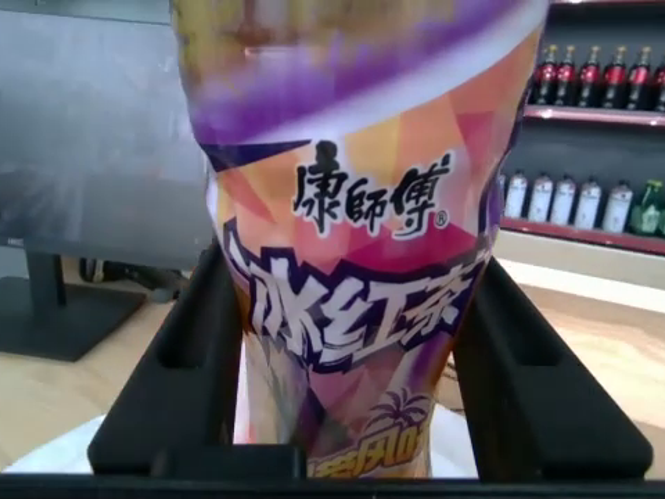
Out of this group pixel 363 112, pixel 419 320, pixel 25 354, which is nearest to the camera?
pixel 363 112

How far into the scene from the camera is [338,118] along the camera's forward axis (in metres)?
0.063

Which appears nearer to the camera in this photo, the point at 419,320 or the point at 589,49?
the point at 419,320

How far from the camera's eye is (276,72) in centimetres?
6.2

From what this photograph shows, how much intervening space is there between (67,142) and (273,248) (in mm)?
524

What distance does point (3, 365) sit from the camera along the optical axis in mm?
467

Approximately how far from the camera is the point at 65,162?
1.629 ft

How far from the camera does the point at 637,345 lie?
45.9 cm

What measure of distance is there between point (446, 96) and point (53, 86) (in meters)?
0.569

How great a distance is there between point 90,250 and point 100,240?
0.056 ft

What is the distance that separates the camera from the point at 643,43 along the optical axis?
5.001 feet

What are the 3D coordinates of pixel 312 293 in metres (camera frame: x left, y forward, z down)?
(0.004, 0.079, 0.008)

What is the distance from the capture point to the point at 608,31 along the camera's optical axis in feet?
5.075

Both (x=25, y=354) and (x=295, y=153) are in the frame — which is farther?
(x=25, y=354)

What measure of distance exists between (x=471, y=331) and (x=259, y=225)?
0.172ft

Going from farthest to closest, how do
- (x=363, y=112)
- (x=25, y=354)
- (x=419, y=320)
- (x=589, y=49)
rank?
(x=589, y=49) > (x=25, y=354) > (x=419, y=320) > (x=363, y=112)

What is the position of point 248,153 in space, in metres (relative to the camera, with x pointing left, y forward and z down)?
(0.013, 0.069, -0.015)

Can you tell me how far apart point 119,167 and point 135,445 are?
488mm

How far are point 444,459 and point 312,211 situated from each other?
0.248 meters

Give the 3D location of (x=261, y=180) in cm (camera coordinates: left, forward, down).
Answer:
(1.1, 7.1, -1.1)

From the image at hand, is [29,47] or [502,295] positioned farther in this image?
[29,47]

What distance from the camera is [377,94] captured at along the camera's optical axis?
0.062 m

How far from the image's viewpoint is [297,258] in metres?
0.076
